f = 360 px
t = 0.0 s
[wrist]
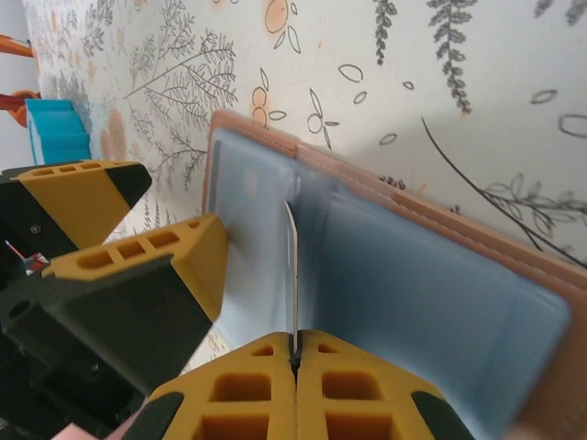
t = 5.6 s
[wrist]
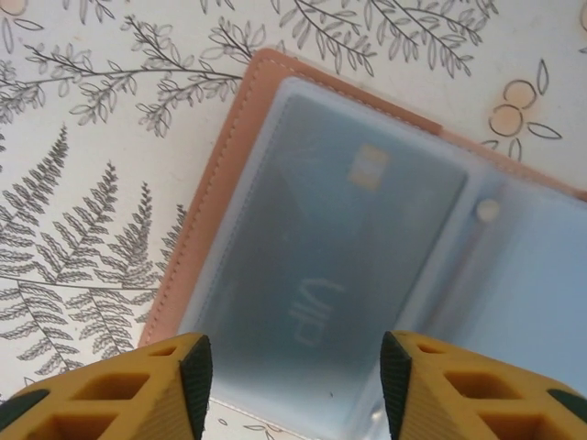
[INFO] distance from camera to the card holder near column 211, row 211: 4.5 inches
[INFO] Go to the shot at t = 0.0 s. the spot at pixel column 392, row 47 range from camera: 3.7 inches
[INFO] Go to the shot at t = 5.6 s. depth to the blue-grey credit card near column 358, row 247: 4.1 inches
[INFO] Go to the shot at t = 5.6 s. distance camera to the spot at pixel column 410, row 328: 4.3 inches
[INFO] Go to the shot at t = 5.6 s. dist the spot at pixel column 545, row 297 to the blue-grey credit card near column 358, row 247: 2.5 inches
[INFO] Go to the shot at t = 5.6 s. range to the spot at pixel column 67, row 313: 4.8 inches
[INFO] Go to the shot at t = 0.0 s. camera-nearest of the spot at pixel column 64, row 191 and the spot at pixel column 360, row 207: The spot at pixel column 360, row 207
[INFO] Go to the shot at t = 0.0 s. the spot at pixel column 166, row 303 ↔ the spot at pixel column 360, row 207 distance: 2.8 inches
